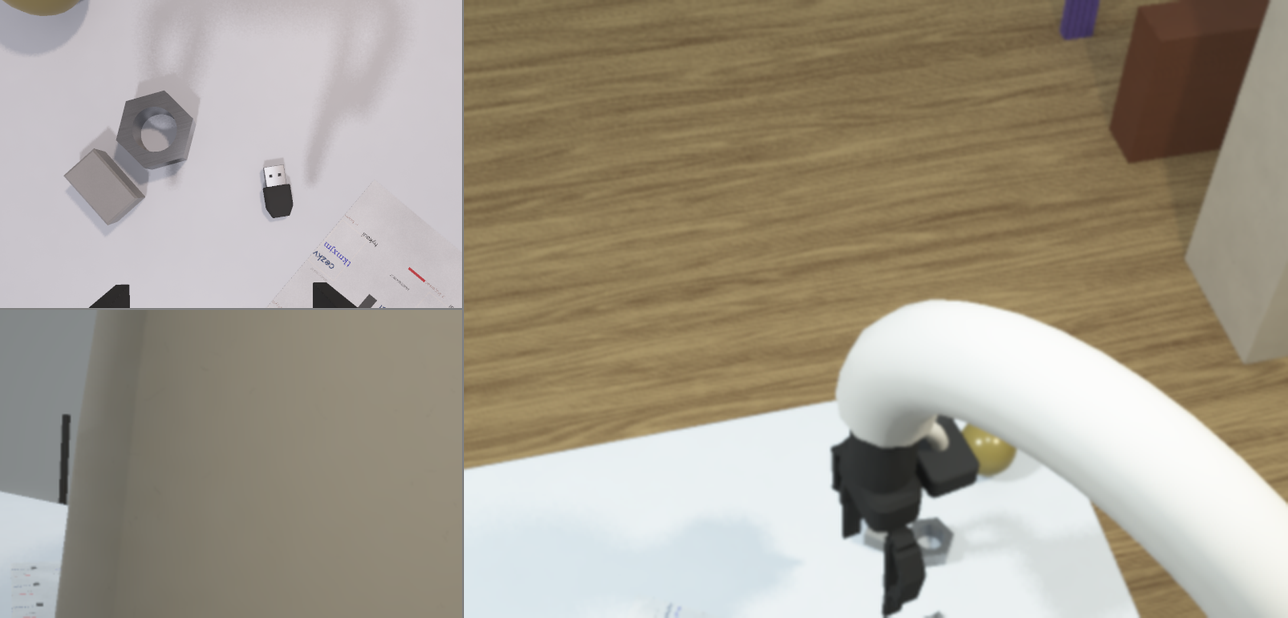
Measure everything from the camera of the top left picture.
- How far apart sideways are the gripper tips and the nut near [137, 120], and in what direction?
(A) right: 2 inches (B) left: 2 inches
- B
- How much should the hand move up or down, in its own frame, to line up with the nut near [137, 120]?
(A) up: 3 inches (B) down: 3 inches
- A
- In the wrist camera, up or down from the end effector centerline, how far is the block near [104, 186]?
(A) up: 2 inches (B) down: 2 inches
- A
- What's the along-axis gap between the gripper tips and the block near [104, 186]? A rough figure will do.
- 2 inches
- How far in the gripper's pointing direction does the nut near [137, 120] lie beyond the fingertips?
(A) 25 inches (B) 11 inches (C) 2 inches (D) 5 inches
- C
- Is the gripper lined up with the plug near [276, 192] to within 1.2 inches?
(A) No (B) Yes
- A
